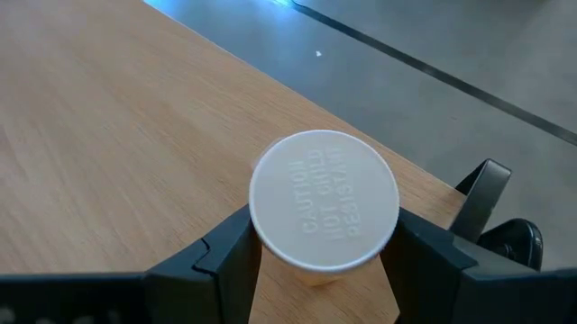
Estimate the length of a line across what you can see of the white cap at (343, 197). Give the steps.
Real size ~ 4.3 cm
Opposite edges: (254, 227), (395, 180)
Apparent size = sqrt((395 - 254)**2 + (227 - 180)**2) = 149 px
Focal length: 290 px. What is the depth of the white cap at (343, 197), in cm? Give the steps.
Depth = focal length * real size / apparent size = 290 * 4.3 / 149 = 8.4 cm
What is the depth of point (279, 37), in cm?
162.0
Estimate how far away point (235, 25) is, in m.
1.657
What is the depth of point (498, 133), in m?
1.335
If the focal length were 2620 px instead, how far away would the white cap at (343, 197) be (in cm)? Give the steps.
Depth = focal length * real size / apparent size = 2620 * 4.3 / 149 = 75.6 cm
